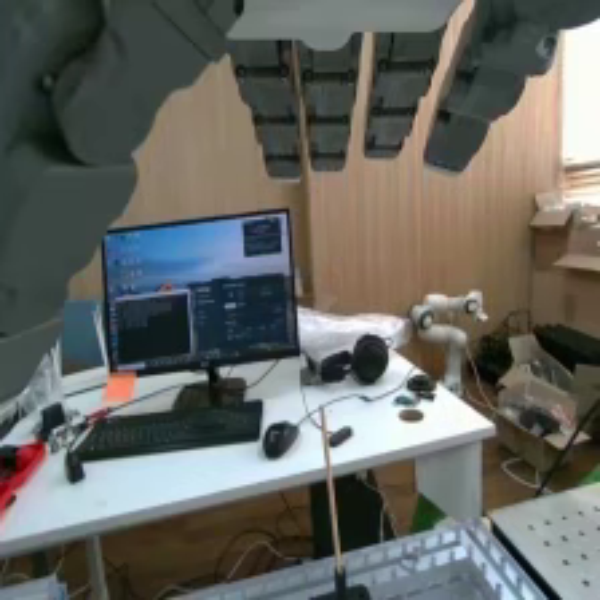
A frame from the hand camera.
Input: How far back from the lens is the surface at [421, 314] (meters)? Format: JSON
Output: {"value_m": 2.609}
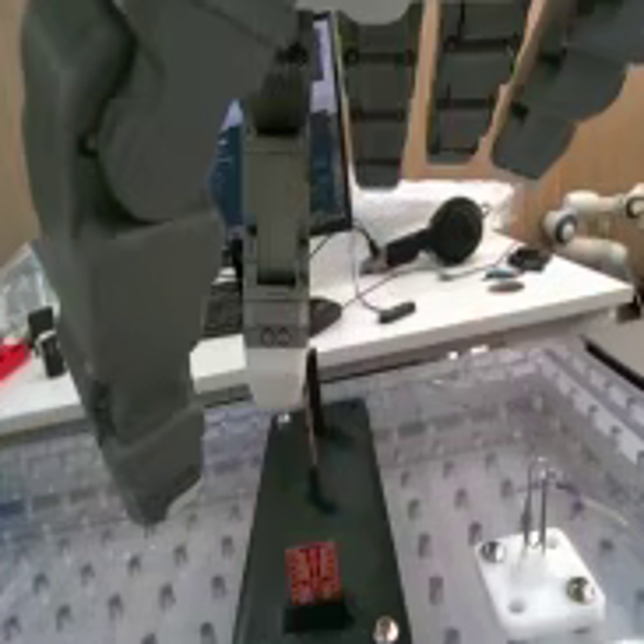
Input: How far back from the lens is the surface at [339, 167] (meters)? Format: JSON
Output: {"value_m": 0.992}
